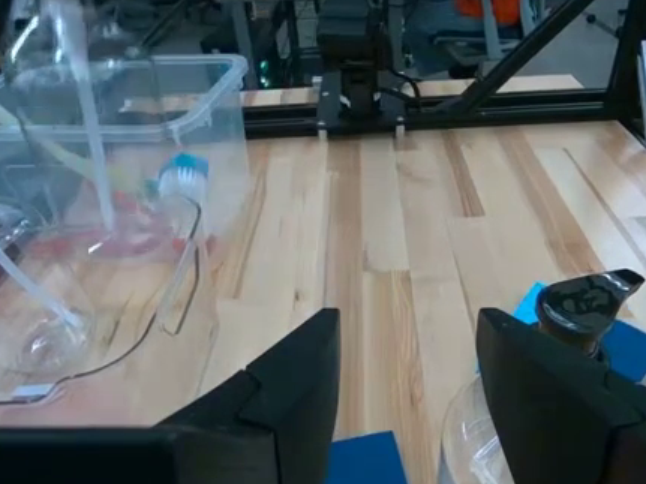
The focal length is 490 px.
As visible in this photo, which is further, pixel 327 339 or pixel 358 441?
pixel 358 441

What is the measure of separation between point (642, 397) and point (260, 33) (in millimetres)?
2535

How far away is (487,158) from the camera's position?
57.3 cm

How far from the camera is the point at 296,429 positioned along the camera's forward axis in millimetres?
67

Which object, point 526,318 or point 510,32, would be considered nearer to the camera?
point 526,318

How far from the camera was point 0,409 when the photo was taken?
0.364 metres

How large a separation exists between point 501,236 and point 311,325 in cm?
40.2

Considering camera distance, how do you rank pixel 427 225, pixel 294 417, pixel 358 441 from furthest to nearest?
pixel 427 225 > pixel 358 441 > pixel 294 417

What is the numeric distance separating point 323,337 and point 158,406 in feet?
0.989

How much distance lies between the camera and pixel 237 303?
42.3 cm

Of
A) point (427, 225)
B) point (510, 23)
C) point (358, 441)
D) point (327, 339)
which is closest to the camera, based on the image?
point (327, 339)

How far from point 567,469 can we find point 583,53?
3490mm

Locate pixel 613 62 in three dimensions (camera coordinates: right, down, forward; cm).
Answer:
(37.7, -23.4, 59.5)

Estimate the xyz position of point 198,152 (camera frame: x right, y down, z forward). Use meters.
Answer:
(-0.107, -0.078, 0.432)

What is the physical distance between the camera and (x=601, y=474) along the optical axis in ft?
0.188

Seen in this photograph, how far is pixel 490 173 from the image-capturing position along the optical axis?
1.797 ft

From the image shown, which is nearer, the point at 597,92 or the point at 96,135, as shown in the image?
the point at 96,135

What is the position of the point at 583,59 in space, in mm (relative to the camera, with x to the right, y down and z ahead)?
(1600, -1124, 2838)

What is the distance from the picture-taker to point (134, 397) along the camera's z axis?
35.8cm

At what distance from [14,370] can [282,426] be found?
41.0 centimetres

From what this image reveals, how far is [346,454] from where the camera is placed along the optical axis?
0.288 meters

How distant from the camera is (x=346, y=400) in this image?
0.333 m

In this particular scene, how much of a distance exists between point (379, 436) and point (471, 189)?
1.032 ft
